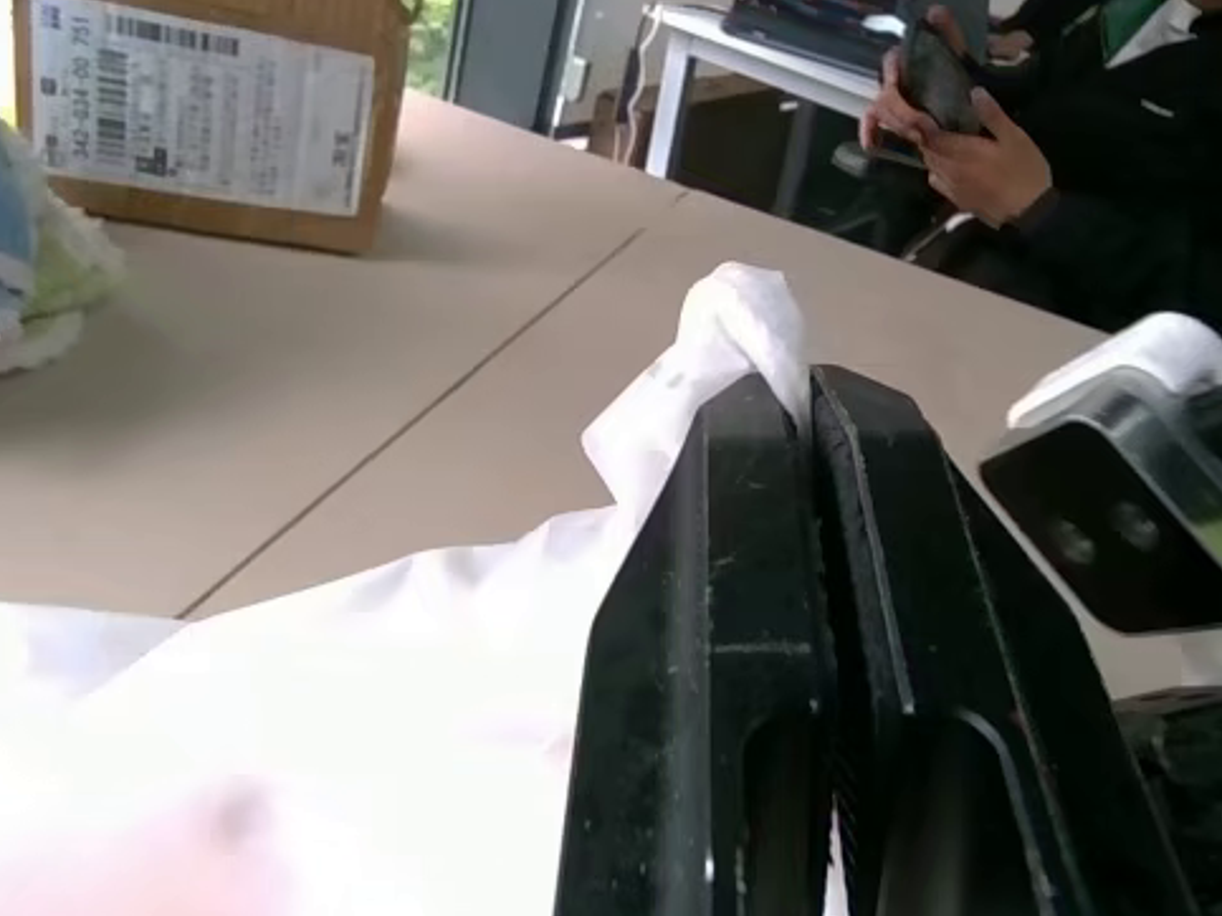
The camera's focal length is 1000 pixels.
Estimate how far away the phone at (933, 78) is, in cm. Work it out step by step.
Actual span ≈ 9.2 cm
Edges: (904, 43), (977, 130)
Span in the image = √((977 − 904)² + (130 − 43)²) = 114 px
Depth = focal length × actual span ÷ span in the image = 1000 × 9.2 ÷ 114 = 80.7 cm
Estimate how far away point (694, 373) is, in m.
0.12
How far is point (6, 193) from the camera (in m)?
0.29
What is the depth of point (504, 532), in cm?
29.9
